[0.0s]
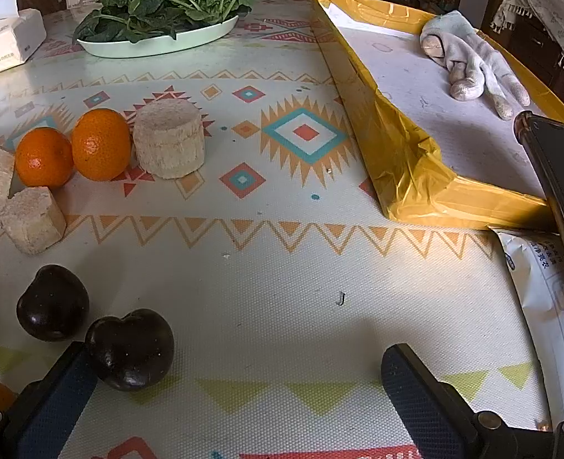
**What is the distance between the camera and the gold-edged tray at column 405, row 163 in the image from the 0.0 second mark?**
5.3 in.

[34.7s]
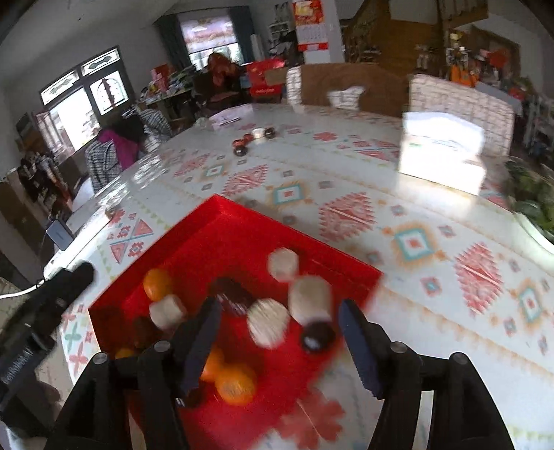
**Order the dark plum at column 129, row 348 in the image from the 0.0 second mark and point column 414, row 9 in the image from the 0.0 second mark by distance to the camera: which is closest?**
The dark plum at column 129, row 348 in the image from the 0.0 second mark.

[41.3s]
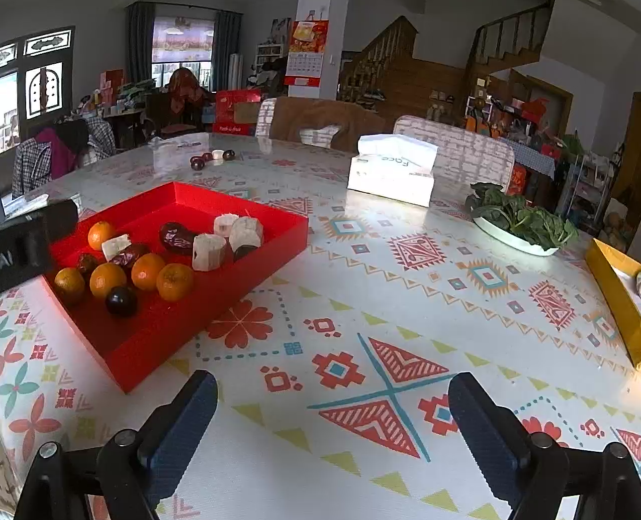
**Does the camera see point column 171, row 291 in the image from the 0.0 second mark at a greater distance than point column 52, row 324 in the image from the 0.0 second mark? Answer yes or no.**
Yes.

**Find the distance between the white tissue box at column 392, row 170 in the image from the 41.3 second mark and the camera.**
18.4 in.

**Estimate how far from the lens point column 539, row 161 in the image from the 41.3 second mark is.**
84.7 in.

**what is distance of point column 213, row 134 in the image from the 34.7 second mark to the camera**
23.7 in.

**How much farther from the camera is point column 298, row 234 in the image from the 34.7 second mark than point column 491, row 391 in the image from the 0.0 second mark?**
4.2 in.

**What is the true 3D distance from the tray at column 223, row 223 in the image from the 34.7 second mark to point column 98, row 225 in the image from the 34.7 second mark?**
12.4 in.

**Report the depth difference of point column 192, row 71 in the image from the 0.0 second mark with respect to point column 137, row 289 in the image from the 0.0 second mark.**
4.7 in.

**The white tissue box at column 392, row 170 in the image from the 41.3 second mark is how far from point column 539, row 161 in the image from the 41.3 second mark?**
102.2 in.

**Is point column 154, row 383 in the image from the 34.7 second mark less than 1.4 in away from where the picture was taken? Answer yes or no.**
No.

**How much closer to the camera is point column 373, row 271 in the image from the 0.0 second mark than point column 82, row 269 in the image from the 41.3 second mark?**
3.4 in.

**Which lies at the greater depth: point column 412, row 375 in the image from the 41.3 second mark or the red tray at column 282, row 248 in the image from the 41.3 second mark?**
The red tray at column 282, row 248 in the image from the 41.3 second mark.

